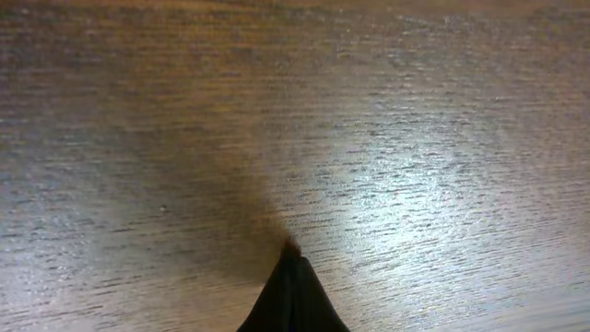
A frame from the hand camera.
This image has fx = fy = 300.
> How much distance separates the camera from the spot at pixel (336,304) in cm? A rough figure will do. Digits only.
11
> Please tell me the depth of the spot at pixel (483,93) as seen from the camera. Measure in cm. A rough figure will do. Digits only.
8
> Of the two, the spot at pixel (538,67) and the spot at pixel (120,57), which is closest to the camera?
spot at pixel (120,57)
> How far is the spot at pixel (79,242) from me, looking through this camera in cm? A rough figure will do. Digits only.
8
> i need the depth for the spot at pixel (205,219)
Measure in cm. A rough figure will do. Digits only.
8
